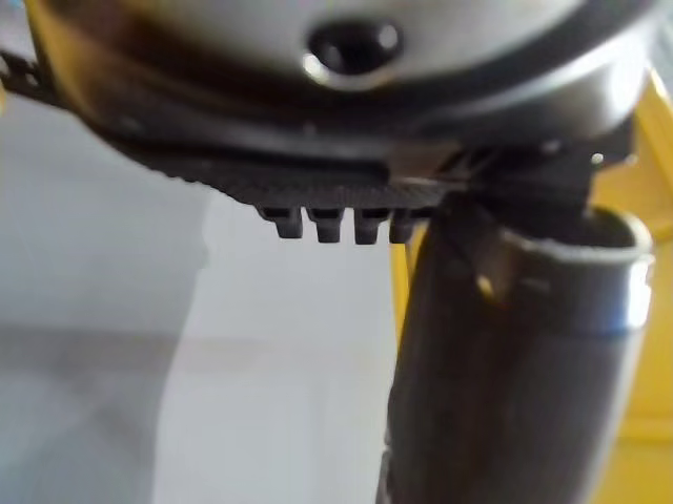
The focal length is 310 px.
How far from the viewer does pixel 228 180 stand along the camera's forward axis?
0.063m

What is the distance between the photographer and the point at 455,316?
0.180 feet

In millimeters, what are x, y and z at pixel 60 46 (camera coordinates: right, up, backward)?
(-50, 38, -53)

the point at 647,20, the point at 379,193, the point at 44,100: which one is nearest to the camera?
the point at 647,20

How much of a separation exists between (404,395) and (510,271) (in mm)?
39

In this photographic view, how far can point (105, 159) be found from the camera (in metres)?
0.238

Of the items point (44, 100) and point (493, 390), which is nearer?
point (493, 390)

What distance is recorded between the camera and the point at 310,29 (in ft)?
0.141

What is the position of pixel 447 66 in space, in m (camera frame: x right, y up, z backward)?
(0.013, 0.027, -0.042)

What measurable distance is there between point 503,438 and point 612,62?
0.056 m

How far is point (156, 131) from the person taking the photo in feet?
0.172

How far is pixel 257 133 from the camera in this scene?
4.8 centimetres

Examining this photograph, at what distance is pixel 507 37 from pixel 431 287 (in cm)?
4.0

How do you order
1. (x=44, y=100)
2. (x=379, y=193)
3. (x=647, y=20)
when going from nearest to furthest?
(x=647, y=20), (x=379, y=193), (x=44, y=100)

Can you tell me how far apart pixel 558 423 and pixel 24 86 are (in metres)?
0.235

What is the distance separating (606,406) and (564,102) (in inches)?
1.59

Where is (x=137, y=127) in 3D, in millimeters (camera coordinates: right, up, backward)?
(-36, 24, -53)

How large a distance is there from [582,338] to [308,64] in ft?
0.170

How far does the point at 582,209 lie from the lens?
4.6 cm

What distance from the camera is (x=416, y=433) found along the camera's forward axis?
0.223ft

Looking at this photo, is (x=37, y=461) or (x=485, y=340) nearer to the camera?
(x=485, y=340)

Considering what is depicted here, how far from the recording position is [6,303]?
0.635 ft

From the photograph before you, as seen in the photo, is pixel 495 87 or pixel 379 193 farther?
pixel 379 193
